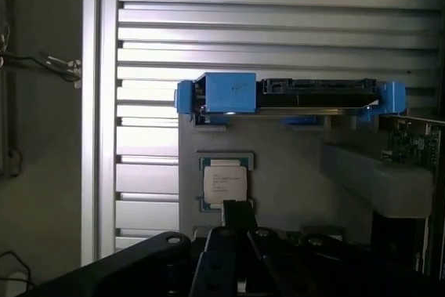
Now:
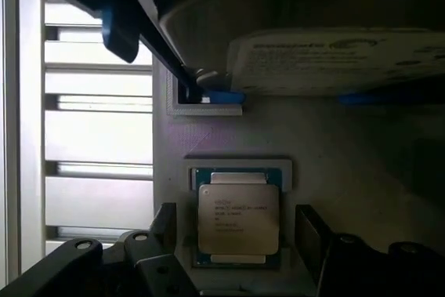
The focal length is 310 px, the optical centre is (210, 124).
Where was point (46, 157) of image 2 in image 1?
[116, 153]
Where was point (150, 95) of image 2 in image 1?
[176, 117]
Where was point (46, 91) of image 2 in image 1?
[117, 115]
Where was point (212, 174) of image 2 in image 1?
[211, 160]
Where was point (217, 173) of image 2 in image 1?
[214, 160]
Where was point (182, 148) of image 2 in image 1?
[195, 147]
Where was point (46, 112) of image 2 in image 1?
[117, 127]
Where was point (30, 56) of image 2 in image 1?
[108, 95]
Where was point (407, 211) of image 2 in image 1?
[317, 181]
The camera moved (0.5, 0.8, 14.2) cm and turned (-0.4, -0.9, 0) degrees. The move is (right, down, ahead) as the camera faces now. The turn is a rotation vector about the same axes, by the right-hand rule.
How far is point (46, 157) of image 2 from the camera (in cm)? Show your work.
Match in image 1: (116, 153)
Lens distortion: small
Without the rotation = (116, 153) rotated by (0.4, 0.9, 0) degrees = (121, 151)
Parallax in x = 121 - 46 = 75 px
Pixels from centre = 121 - 210 = -89 px
Depth = (focal length * move right - pixels from centre * move ahead) / parallax = (310 * 0.5 - (-89) * 14.2) / 75 = (155 - (-1263.8)) / 75 = 1418.8 / 75 = 18.9 cm
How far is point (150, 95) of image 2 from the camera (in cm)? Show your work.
Match in image 1: (176, 117)
Lens distortion: small
Without the rotation = (176, 117) rotated by (0.4, 0.9, 0) degrees = (181, 115)
Parallax in x = 181 - 150 = 31 px
Pixels from centre = 181 - 210 = -29 px
Depth = (focal length * move right - pixels from centre * move ahead) / parallax = (310 * 0.5 - (-29) * 14.2) / 31 = (155 - (-411.8)) / 31 = 566.8 / 31 = 18.3 cm
